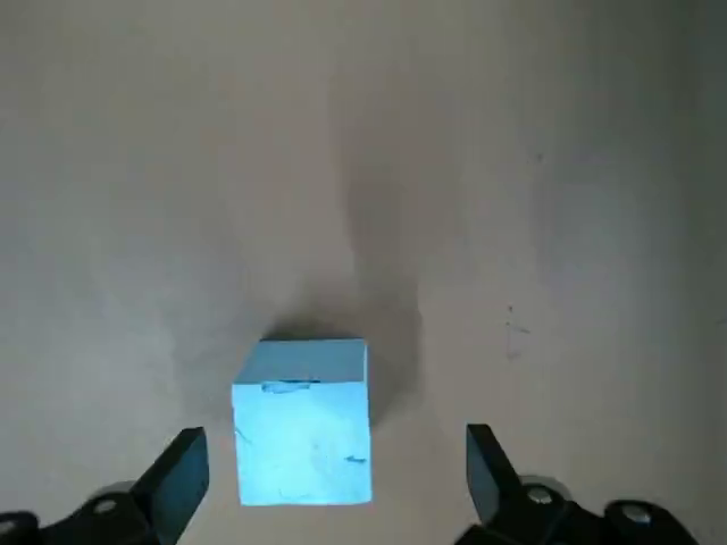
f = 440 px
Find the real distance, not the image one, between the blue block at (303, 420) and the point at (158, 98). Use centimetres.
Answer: 17.1
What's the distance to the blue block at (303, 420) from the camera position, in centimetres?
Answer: 17.4
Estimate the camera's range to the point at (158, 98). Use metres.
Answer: 0.217
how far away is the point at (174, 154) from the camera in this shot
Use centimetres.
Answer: 22.2
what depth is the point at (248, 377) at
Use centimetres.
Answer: 18.1
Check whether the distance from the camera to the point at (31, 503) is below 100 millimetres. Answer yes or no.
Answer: no
